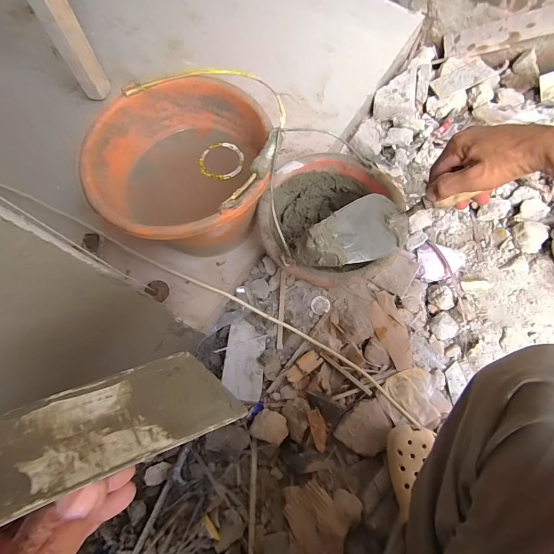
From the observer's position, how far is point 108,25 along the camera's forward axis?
2.889 ft

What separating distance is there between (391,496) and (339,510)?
9.2 centimetres

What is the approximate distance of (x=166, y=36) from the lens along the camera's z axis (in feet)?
2.821

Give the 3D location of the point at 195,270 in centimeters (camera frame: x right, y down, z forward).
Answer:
(-15.5, -1.1, 64.8)

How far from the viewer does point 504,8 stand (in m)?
0.745

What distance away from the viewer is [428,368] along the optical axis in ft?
1.952

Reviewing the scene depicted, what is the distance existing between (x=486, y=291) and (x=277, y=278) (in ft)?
1.384

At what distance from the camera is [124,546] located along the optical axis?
0.546 meters

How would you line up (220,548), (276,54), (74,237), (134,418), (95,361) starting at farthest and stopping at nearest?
1. (276,54)
2. (74,237)
3. (220,548)
4. (95,361)
5. (134,418)

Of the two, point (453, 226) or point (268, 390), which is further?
point (453, 226)

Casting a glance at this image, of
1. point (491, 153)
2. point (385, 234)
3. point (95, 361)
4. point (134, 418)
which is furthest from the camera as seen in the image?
point (385, 234)

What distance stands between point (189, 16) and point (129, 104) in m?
0.522

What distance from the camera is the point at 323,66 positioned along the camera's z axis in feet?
2.667

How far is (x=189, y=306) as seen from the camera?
62.5 cm

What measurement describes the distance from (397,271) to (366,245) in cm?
23.0

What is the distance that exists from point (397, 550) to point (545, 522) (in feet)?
1.251

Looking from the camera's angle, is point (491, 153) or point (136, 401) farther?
point (491, 153)

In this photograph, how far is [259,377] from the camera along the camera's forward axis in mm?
606

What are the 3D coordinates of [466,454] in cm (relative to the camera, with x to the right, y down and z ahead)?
(16.9, 15.8, 26.8)

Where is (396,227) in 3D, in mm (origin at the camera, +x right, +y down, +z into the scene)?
(172, -69, 454)

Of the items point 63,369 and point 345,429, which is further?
point 345,429

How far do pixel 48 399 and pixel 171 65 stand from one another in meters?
0.870

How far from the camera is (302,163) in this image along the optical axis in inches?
24.09
